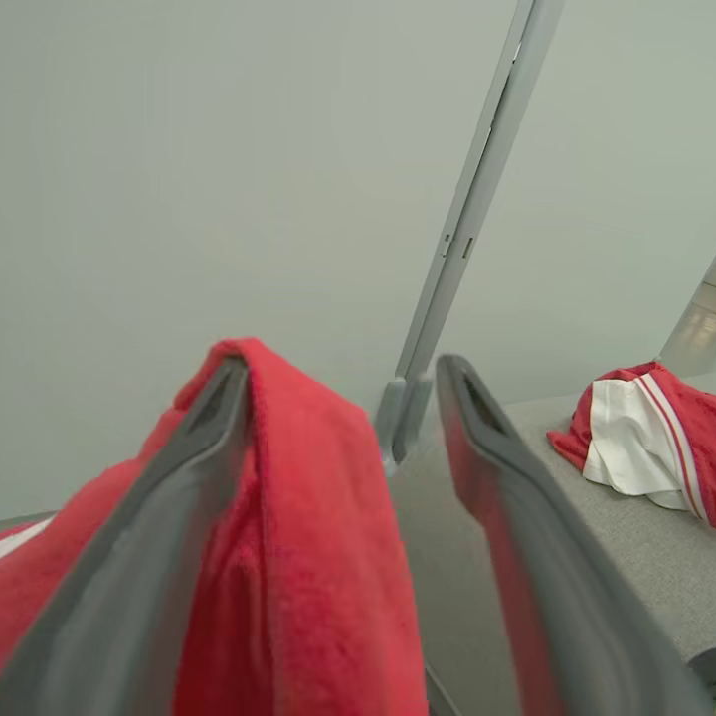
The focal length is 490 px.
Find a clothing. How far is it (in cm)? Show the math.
Location: (664, 441)
Opposite edges: (656, 502), (711, 395)
Apparent size = sqrt((711 - 656)^2 + (502 - 395)^2) = 120 px
True size ≈ 11.6 cm
Depth = focal length * true size / apparent size = 490 * 11.6 / 120 = 47.4 cm
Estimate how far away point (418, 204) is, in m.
0.693
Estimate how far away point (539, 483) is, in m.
0.073
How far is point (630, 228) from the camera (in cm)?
100.4
